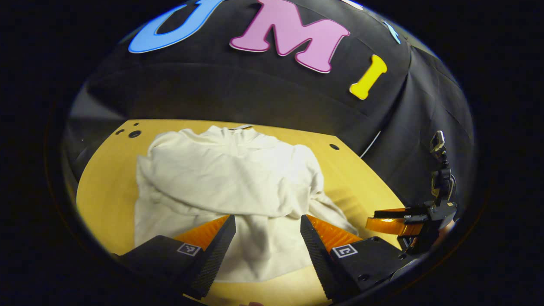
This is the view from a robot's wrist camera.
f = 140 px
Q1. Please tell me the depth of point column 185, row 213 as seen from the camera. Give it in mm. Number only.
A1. 189

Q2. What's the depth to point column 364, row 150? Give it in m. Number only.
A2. 0.787

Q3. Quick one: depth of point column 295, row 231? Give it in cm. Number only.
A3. 21.6

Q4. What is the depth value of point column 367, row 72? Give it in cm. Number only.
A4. 38.8

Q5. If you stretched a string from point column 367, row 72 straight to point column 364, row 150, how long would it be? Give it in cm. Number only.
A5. 58.7

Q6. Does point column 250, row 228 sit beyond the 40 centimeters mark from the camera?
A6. no

